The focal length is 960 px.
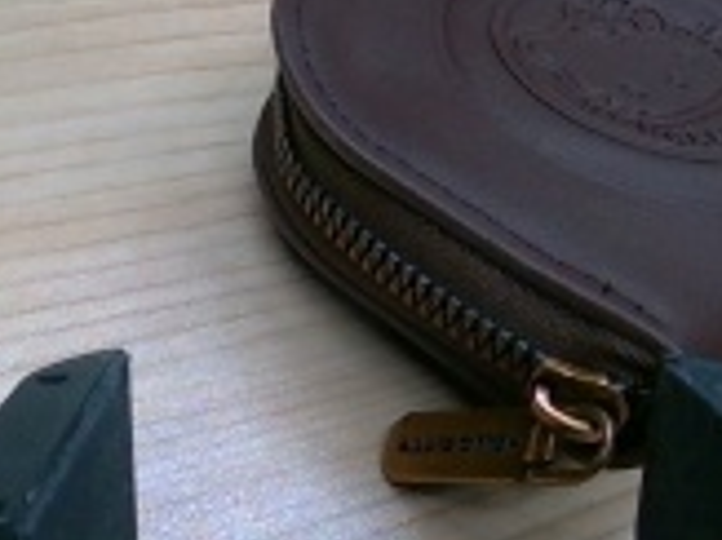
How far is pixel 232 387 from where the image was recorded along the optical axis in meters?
0.14

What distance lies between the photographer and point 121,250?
0.15 metres

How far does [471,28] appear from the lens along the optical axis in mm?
148

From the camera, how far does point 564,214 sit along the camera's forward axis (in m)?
0.12

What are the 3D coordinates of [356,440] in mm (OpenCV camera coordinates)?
(-1, 24, 133)

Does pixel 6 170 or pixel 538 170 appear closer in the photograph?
pixel 538 170

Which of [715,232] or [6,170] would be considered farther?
[6,170]

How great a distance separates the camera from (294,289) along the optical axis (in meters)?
0.15

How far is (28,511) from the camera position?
67 millimetres

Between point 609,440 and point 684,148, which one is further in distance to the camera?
point 684,148

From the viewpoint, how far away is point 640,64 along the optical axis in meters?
0.15

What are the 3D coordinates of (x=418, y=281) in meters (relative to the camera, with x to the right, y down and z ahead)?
(0.007, 0.002, 0.126)

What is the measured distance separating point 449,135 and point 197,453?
5.4 centimetres

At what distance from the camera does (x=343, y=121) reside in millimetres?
128

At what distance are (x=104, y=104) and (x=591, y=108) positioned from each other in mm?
81

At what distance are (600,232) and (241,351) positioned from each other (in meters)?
0.05

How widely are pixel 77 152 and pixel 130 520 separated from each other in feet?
0.25

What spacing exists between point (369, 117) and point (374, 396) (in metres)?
0.04

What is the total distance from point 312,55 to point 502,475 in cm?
6.2

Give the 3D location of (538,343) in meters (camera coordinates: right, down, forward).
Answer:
(0.022, 0.009, 0.119)

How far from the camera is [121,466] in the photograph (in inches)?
3.55
